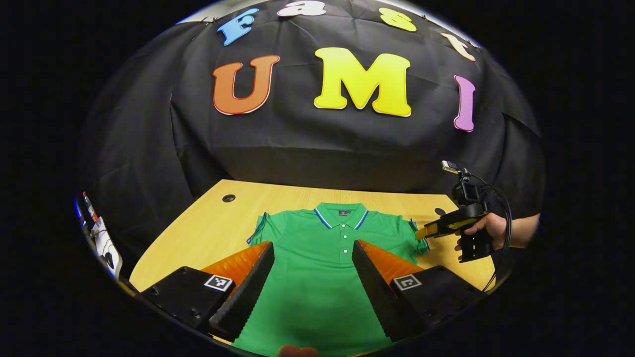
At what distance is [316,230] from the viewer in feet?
1.384

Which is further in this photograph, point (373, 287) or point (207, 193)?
point (207, 193)

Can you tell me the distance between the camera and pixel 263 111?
0.522m

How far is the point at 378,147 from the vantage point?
52.5 centimetres

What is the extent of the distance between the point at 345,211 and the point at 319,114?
0.383 metres

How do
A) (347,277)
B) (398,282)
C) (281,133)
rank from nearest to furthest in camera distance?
(398,282)
(347,277)
(281,133)

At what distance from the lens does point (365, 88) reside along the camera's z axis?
431mm

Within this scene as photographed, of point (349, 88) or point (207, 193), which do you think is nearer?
point (349, 88)

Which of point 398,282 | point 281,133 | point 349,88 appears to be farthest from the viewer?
point 281,133

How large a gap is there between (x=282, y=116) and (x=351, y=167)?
335 millimetres

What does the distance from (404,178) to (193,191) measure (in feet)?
3.373

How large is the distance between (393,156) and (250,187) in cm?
58.4

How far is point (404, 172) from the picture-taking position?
0.561 meters

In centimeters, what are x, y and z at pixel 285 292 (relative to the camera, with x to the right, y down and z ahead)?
(-6.0, 25.3, 23.6)

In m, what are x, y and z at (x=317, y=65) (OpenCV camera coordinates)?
(0.004, -0.461, 0.419)

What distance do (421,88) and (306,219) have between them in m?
0.657

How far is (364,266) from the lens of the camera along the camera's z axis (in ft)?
0.340

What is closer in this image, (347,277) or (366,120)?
(347,277)

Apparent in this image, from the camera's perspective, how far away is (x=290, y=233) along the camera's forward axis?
1.342 ft

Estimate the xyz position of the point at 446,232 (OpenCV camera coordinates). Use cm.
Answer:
(25.0, 11.5, 21.2)

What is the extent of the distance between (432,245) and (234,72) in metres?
0.993

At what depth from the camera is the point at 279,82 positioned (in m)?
0.468

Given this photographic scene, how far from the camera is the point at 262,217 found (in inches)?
18.11
